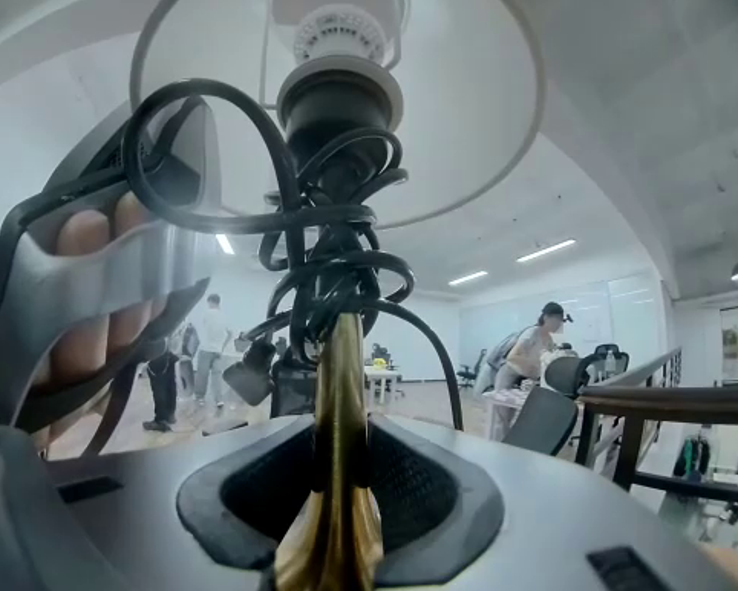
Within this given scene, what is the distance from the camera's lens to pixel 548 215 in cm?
384.5

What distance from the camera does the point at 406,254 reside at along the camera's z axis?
602.5 cm

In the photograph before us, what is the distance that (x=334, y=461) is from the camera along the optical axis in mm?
86

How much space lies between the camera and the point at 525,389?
1.72 meters

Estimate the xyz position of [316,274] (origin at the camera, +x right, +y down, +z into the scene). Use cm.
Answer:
(-2.3, -0.9, 9.9)

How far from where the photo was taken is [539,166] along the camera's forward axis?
9.041ft

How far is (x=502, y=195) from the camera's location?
3.55 metres

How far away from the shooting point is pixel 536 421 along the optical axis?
736 mm

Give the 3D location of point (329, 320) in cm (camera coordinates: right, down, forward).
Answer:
(-1.7, 1.1, 10.0)

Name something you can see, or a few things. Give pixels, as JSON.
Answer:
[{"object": "bulb socket", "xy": [339, 107]}, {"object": "black cord", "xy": [308, 242]}]

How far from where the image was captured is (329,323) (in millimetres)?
100
